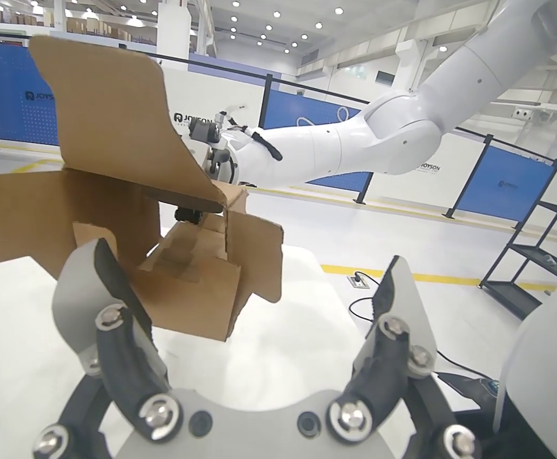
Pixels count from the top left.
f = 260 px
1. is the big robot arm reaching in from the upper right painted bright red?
no, it's white
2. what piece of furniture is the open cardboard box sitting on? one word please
table
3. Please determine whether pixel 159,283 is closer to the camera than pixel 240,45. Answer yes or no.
Yes
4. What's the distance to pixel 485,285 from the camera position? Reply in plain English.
Somewhere near 2030 millimetres.
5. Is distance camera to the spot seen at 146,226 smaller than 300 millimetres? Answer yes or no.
Yes
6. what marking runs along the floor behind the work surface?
there's a yellow stripe running along the pale floor.
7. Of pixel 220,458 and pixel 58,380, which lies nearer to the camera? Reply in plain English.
Looks like pixel 220,458.
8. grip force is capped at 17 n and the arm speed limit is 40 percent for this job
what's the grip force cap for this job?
the grip force is capped at 17 n.
